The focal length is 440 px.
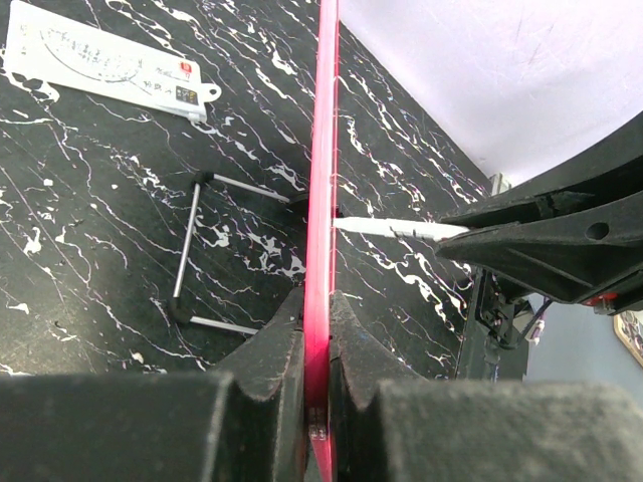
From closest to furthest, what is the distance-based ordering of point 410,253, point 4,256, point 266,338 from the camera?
point 266,338 < point 4,256 < point 410,253

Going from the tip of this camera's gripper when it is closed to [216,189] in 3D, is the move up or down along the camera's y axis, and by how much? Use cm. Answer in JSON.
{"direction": "up", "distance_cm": 7.1}

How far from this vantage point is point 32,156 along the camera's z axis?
341mm

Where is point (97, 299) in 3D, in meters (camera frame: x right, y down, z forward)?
(-0.167, 0.044, 0.323)

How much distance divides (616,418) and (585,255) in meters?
0.21

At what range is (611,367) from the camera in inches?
31.58

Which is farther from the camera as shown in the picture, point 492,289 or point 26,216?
point 492,289

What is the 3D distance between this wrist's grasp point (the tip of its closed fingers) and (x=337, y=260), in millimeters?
340

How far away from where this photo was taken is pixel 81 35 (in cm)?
41.8

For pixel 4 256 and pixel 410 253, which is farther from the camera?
pixel 410 253

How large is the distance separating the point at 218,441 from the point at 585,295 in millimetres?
239

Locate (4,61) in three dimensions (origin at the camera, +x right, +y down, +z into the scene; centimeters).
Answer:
(-26.5, -15.0, 36.1)

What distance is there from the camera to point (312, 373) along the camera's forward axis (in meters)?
0.10

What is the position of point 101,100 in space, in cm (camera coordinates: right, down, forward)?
(-20.3, -13.0, 40.0)

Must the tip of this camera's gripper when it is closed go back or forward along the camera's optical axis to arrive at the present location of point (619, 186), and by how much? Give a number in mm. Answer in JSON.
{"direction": "forward", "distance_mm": 51}

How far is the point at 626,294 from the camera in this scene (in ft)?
0.71

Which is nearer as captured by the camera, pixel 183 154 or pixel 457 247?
pixel 457 247

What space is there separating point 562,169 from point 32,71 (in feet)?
1.36

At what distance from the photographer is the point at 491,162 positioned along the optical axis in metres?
0.86

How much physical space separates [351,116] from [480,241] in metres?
0.46

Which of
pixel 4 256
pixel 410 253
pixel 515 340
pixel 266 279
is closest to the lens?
pixel 4 256

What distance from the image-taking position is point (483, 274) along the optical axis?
0.65 meters

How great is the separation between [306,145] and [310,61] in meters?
0.17

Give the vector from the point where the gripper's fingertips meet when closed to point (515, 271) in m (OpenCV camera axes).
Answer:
(0.110, -0.002, 0.090)

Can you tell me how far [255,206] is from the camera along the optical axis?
0.46 m

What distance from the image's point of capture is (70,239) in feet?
1.08

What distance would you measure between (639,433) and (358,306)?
44.8 centimetres
